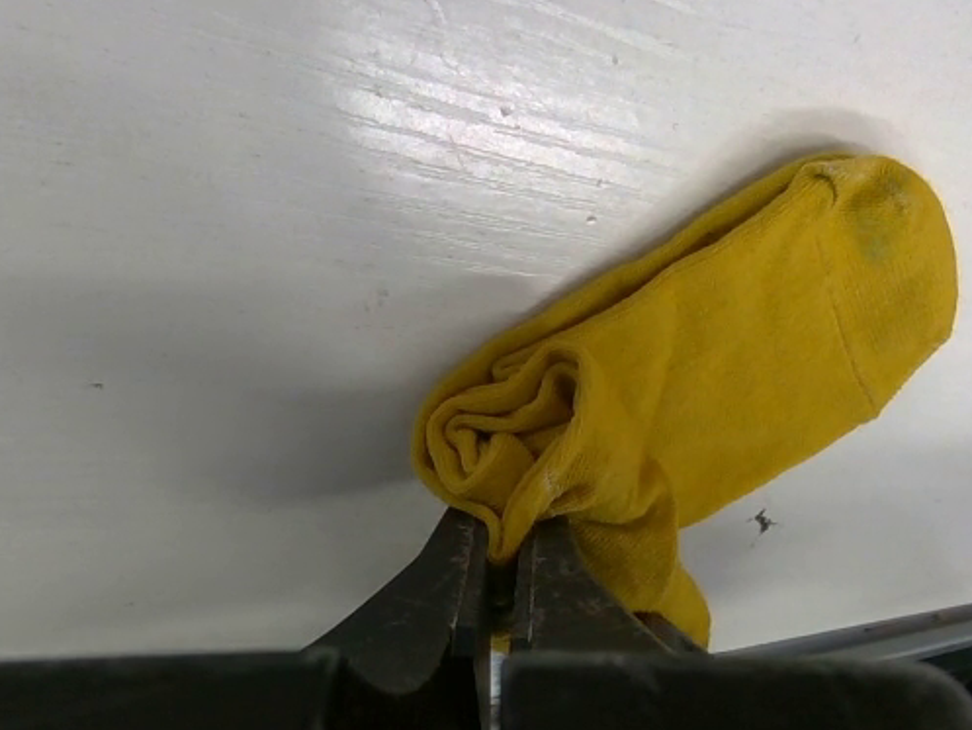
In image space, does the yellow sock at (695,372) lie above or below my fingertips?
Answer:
above
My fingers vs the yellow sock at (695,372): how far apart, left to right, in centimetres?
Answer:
3.6 to the right
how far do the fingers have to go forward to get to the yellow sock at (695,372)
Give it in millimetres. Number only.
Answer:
21
